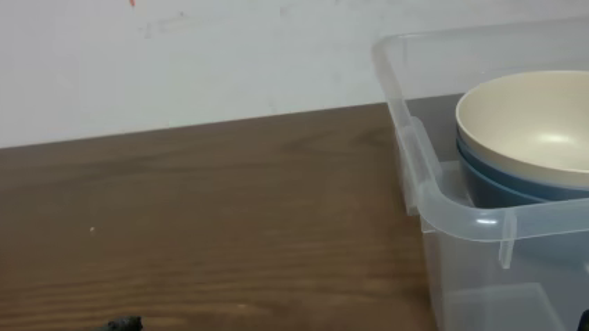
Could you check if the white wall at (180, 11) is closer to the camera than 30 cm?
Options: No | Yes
No
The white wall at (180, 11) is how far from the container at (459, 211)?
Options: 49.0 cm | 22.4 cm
49.0 cm
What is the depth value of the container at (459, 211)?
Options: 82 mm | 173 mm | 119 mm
173 mm
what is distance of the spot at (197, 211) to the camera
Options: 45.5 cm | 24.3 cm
45.5 cm
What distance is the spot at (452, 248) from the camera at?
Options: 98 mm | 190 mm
190 mm
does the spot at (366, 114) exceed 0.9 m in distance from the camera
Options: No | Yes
No
